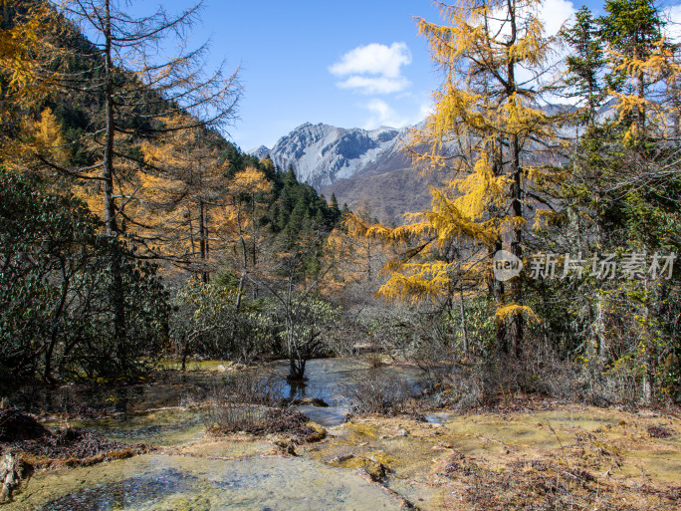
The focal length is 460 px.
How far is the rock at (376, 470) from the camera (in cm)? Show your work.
Opposite edges: (364, 469), (390, 469)
True size ≈ 26.8 cm
Size in the image = 390 − 364 = 26 px
Distance from the camera = focal length × true size ÷ size in the image = 460 × 26.8 ÷ 26 = 474.2 cm
